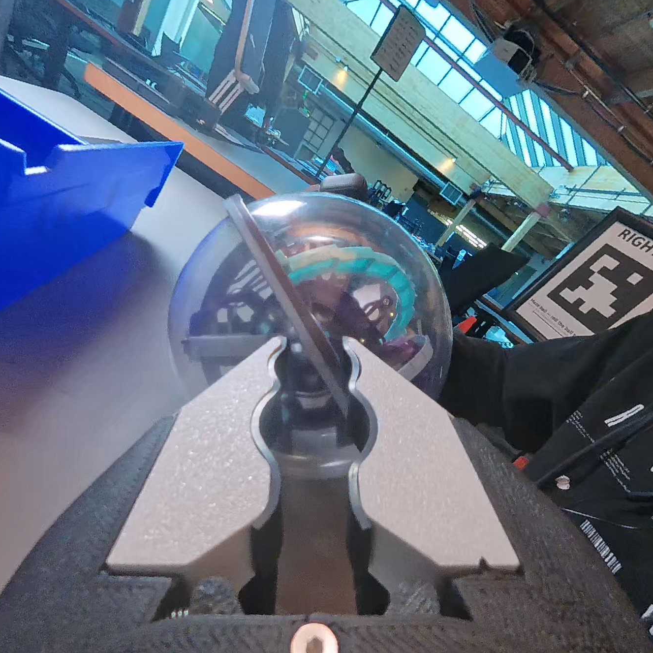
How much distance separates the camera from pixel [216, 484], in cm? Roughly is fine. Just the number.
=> 7
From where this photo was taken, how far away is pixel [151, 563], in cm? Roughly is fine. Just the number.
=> 6
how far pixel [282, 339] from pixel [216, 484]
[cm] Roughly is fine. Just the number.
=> 6
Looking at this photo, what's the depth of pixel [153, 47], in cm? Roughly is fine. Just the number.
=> 500
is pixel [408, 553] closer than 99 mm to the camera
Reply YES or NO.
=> YES
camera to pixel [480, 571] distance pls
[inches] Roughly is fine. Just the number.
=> 2
